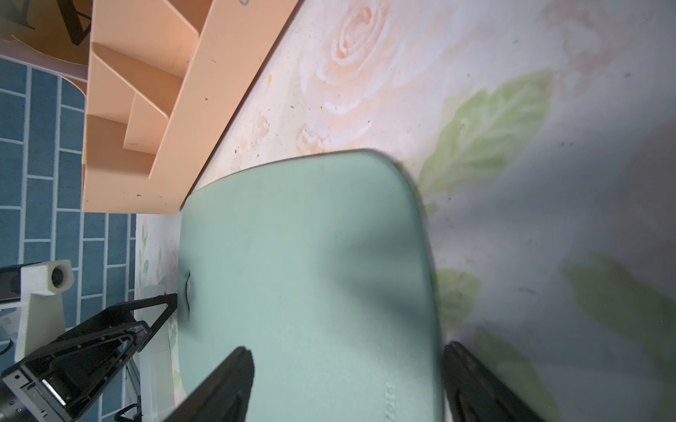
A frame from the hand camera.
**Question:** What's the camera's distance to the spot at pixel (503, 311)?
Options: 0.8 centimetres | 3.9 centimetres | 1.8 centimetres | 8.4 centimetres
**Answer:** 8.4 centimetres

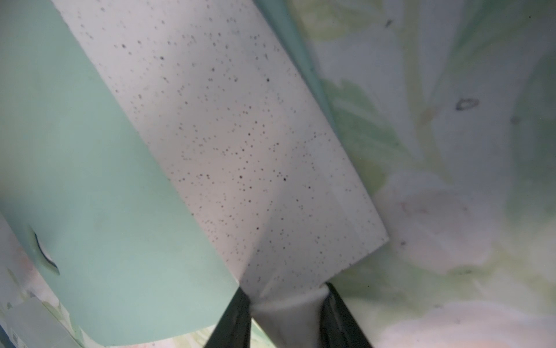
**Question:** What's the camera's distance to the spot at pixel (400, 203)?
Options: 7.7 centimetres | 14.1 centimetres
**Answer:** 7.7 centimetres

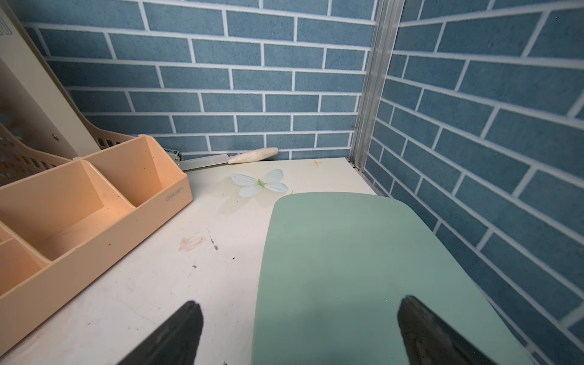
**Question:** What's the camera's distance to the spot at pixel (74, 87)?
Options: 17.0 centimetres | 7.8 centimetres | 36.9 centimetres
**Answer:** 36.9 centimetres

